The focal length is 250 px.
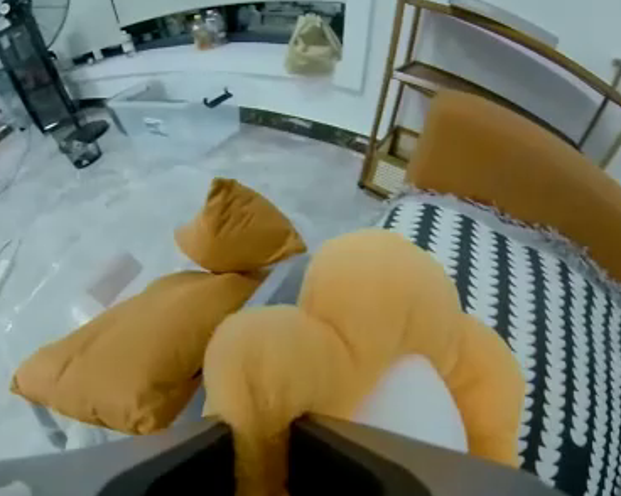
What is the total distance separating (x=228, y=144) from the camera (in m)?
1.234

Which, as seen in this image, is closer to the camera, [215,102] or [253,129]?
[215,102]

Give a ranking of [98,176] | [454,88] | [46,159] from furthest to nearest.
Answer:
[46,159], [98,176], [454,88]

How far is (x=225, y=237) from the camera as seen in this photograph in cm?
37.4

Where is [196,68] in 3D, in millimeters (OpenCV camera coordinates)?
(-581, -1023, 1213)

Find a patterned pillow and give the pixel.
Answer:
(554,346)

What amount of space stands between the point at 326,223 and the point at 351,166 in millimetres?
393

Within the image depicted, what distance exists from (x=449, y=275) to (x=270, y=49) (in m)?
1.249

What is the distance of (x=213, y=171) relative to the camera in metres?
1.078

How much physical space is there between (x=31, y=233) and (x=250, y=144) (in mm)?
1190

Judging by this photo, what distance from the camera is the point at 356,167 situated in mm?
1149

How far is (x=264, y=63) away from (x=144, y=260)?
3.426 feet

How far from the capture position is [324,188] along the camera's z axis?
40.81 inches

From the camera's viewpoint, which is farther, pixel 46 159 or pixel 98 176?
pixel 46 159

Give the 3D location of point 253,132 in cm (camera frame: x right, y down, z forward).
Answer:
(-28.5, -62.6, 131.7)

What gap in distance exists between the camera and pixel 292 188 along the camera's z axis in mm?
1023

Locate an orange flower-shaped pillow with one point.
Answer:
(404, 328)

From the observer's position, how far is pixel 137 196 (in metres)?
0.961

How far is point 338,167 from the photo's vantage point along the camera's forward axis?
1135 mm
